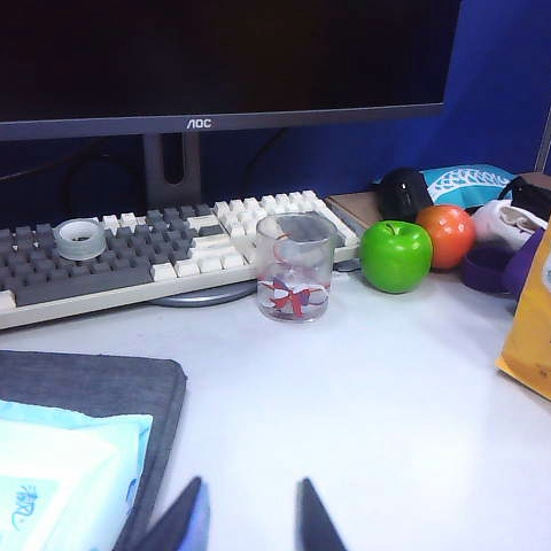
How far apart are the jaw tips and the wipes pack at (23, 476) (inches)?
Distance is 8.5 in.
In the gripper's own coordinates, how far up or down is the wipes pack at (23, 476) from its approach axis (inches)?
The gripper should go 5.2 in down.
